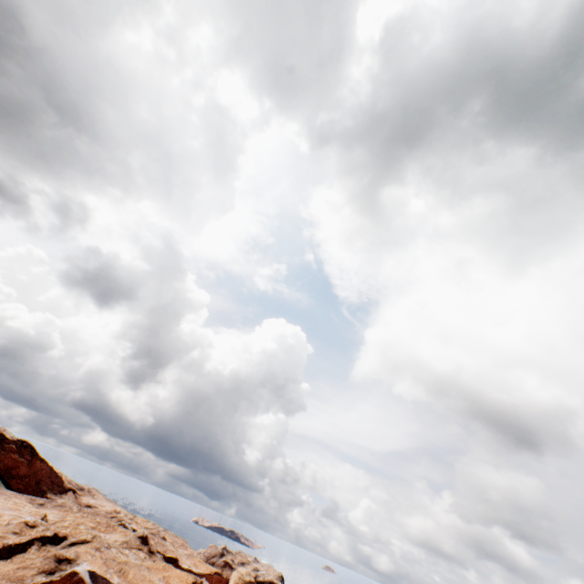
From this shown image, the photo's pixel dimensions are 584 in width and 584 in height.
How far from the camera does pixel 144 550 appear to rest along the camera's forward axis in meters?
53.6

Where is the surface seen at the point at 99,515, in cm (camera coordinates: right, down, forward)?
(-3908, 4539, 5941)

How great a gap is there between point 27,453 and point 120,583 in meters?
47.7

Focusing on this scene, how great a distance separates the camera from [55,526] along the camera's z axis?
40.6 m

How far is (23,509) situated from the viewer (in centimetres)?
4406

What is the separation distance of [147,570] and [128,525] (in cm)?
2505

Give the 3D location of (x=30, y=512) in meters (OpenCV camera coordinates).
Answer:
(-39.62, 33.39, 44.25)

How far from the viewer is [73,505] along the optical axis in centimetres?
5738

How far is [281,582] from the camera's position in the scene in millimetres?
79250

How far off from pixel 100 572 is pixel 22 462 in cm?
4667

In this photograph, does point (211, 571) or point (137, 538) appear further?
point (211, 571)

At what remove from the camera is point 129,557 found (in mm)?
44312

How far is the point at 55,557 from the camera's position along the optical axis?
106ft

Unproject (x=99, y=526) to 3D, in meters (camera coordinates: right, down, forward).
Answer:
(-36.79, 44.61, 55.66)

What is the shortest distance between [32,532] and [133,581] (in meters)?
14.6

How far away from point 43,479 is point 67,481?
30.8 ft

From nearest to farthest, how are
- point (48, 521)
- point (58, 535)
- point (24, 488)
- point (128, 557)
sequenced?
1. point (58, 535)
2. point (128, 557)
3. point (48, 521)
4. point (24, 488)

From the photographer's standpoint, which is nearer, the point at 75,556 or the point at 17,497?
the point at 75,556

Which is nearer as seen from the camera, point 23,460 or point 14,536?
point 14,536

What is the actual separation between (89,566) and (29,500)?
2944cm

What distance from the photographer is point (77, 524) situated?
4353 centimetres

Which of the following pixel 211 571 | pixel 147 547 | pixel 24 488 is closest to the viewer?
pixel 147 547

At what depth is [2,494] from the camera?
46.0 metres
